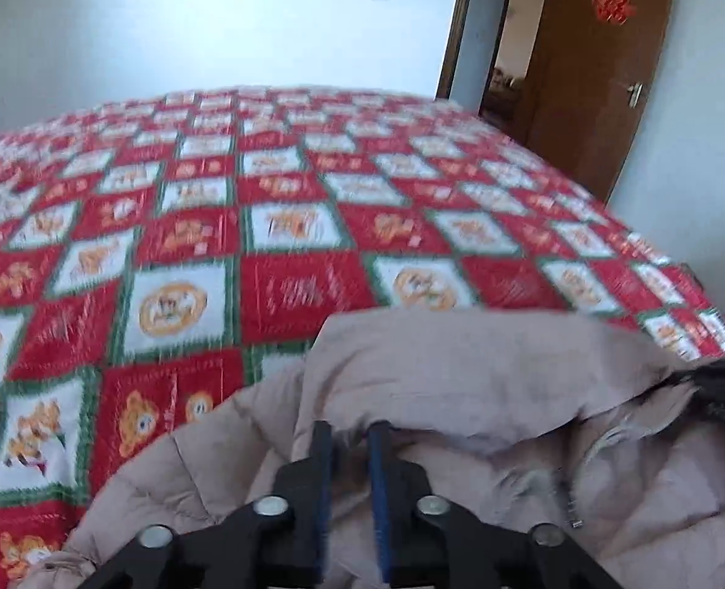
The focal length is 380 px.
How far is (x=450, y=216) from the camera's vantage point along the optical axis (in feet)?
1.379

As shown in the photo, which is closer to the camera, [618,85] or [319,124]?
[319,124]

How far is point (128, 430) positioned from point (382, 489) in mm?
166

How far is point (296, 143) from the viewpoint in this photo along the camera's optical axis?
1.809 feet

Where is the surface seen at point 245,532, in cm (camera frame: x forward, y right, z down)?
(6.2, -2.3, 4.7)

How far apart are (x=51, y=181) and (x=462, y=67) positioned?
4052 mm

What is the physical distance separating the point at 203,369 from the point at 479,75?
171.75 inches

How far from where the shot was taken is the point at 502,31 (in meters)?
3.198

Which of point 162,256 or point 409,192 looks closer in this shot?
point 162,256

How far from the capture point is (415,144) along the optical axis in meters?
0.628

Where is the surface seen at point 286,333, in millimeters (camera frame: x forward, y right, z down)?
(242, -49, 25)

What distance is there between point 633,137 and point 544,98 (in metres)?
0.753

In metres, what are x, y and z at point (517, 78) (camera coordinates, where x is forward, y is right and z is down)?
(3.523, 1.745, -2.474)

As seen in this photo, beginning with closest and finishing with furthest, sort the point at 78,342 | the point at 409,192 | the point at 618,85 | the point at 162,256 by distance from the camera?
the point at 78,342 < the point at 162,256 < the point at 409,192 < the point at 618,85

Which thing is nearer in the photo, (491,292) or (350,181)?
(491,292)

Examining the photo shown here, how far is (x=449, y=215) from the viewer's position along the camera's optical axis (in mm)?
420

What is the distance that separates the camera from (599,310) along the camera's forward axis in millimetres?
333

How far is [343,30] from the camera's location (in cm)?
161.8

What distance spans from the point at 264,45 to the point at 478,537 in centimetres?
204.2

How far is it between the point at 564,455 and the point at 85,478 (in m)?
0.268

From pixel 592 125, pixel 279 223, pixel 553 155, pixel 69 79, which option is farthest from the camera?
pixel 553 155

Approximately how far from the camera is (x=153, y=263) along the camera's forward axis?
0.278 m

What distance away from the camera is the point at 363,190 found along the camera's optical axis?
432mm
